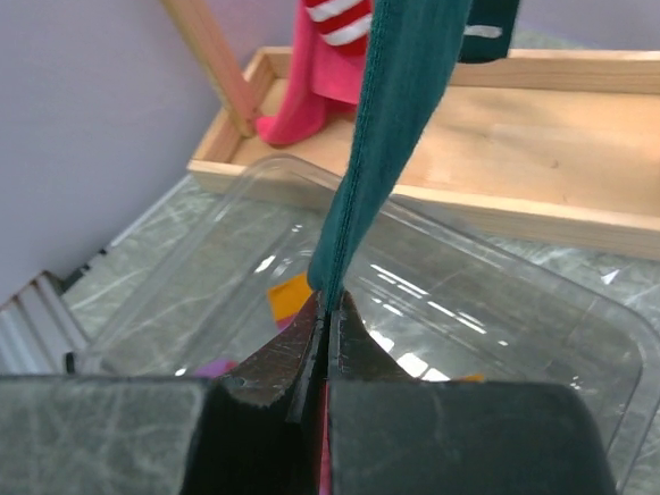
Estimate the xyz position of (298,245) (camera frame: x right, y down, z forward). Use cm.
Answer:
(-3.8, -0.2, 53.7)

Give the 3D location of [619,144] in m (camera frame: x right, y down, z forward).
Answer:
(0.325, -0.115, 0.483)

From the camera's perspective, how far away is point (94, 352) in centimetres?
43.4

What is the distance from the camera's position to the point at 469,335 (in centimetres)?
43.0

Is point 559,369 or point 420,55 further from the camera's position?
point 559,369

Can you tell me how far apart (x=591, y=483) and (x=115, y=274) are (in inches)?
25.24

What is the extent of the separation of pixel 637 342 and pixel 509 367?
12.0cm

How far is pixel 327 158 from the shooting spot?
0.59 meters

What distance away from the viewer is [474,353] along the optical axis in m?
0.42

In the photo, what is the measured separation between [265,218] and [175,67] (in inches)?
9.41

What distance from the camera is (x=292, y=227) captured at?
552mm

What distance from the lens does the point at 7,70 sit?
0.48m

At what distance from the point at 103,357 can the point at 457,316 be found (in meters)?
0.35

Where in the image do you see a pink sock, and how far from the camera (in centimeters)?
[316, 84], 54.0 centimeters

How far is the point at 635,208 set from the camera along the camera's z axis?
0.44 metres

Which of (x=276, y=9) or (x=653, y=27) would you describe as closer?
(x=653, y=27)

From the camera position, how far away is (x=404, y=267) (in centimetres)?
48.6

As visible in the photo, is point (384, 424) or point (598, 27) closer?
point (384, 424)
